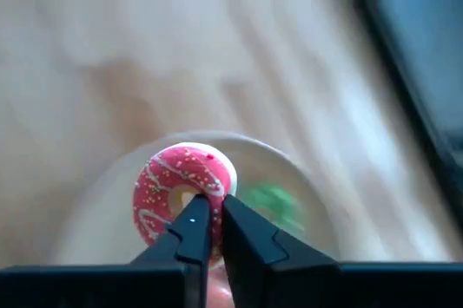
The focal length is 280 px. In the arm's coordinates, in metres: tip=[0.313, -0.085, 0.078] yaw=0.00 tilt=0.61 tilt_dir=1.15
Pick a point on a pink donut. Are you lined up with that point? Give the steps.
Pink donut: at (172, 187)
Where the gripper would land if lowered vertically: (169, 207)
Error right in the picture ≈ -0.018 m
Error up in the picture ≈ 0.005 m
Picture right, in the arm's axes = (cos(yaw), sin(yaw)) = (cos(0.00), sin(0.00)) = (1.000, 0.000)
Picture up, in the arm's axes = (-sin(yaw), cos(yaw)) = (0.000, 1.000)
Move = error right × picture right + error up × picture up = -0.018 × (1.000, 0.000) + 0.005 × (0.000, 1.000) = (-0.018, 0.005) m
Goal = tip + move = (0.313, -0.085) + (-0.018, 0.005) = (0.295, -0.080) m
Length of the move = √((-0.018)² + 0.005²) = 0.019 m
Lined up (within 0.02 m)? 0.019 < 0.02, so yes
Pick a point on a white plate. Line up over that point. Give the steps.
White plate: at (95, 227)
Where the gripper would land if lowered vertically: (169, 207)
Error right in the picture ≈ -0.048 m
Error up in the picture ≈ -0.014 m
Picture right, in the arm's axes = (cos(yaw), sin(yaw)) = (cos(0.00), sin(0.00)) = (1.000, 0.000)
Picture up, in the arm's axes = (-sin(yaw), cos(yaw)) = (0.000, 1.000)
Move = error right × picture right + error up × picture up = -0.048 × (1.000, 0.000) + (-0.014) × (0.000, 1.000) = (-0.048, -0.014) m
Goal = tip + move = (0.313, -0.085) + (-0.048, -0.014) = (0.265, -0.099) m
Length of the move = √((-0.048)² + (-0.014)²) = 0.050 m
Lined up before the move (within 0.02 m)? 0.050 ≥ 0.02, so no
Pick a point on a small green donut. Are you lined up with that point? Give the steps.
Small green donut: at (274, 201)
Where the gripper would land if lowered vertically: (169, 207)
Error right in the picture ≈ 0.073 m
Error up in the picture ≈ 0.004 m
Picture right, in the arm's axes = (cos(yaw), sin(yaw)) = (cos(0.00), sin(0.00)) = (1.000, 0.000)
Picture up, in the arm's axes = (-sin(yaw), cos(yaw)) = (0.000, 1.000)
Move = error right × picture right + error up × picture up = 0.073 × (1.000, 0.000) + 0.004 × (0.000, 1.000) = (0.073, 0.004) m
Goal = tip + move = (0.313, -0.085) + (0.073, 0.004) = (0.386, -0.081) m
Length of the move = √(0.073² + 0.004²) = 0.073 m
Lined up (within 0.02 m)? 0.073 ≥ 0.02, so no
